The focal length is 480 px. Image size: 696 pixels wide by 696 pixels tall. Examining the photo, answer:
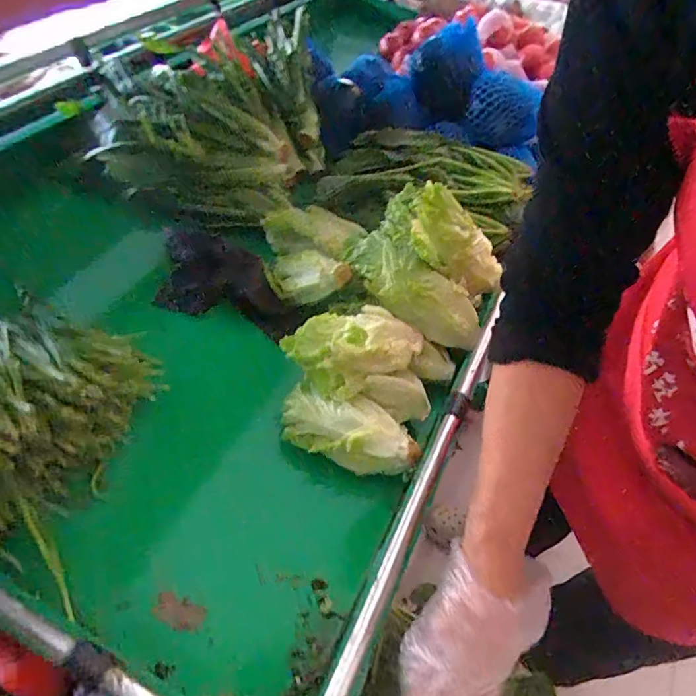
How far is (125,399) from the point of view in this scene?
54.4 cm

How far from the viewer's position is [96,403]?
49.0 centimetres

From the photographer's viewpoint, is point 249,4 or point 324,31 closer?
point 249,4

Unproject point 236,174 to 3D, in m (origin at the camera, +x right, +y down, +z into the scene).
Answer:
(-0.176, -0.272, 0.754)

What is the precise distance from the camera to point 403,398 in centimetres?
55.7

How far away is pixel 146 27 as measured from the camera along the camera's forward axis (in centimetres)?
111.2

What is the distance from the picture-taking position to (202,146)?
740 millimetres

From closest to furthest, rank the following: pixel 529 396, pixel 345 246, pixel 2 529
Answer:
pixel 529 396 < pixel 2 529 < pixel 345 246

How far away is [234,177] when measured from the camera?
2.471ft

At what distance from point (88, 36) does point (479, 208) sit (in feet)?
3.112

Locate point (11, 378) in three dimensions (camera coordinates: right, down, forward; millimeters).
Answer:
(-316, 29, 452)

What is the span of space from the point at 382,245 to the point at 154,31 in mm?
924

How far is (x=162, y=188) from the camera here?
765 mm

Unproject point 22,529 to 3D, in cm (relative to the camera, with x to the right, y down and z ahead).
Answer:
(-29.9, 16.7, 44.0)

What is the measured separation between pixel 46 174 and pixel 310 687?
778 mm

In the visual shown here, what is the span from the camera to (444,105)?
105.0cm

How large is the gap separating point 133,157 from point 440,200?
1.607 ft

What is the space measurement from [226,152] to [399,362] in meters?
0.449

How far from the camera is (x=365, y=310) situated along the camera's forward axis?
22.26 inches

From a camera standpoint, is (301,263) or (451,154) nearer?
(301,263)

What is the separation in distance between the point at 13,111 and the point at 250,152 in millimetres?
396

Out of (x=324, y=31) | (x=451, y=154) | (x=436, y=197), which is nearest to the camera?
(x=436, y=197)
